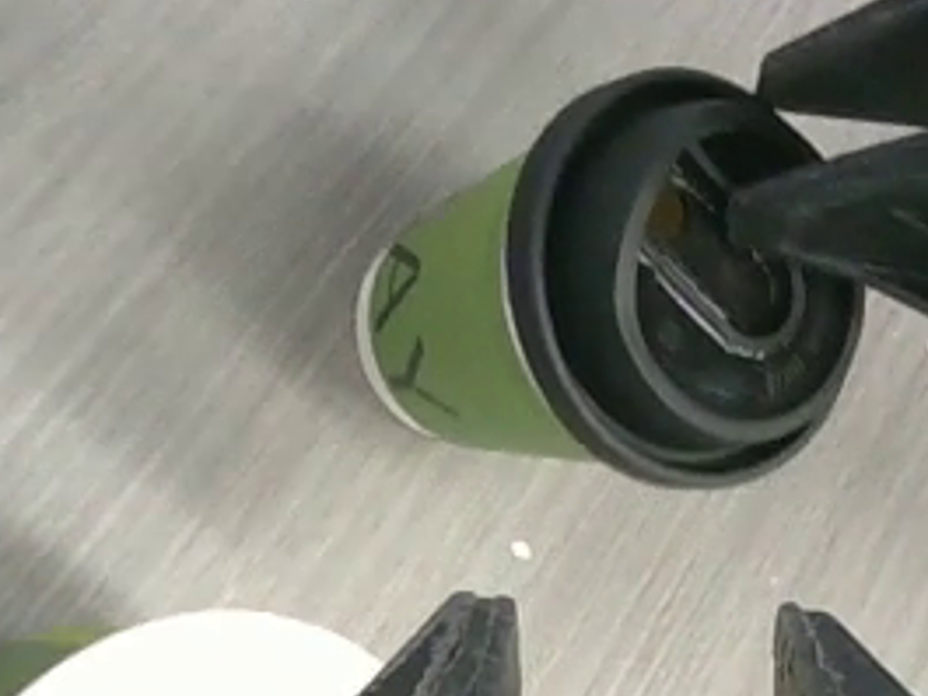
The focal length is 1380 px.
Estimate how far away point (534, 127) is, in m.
0.395
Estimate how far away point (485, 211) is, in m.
0.292
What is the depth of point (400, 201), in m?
0.369
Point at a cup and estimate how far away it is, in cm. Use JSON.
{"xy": [572, 313], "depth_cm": 26.8}
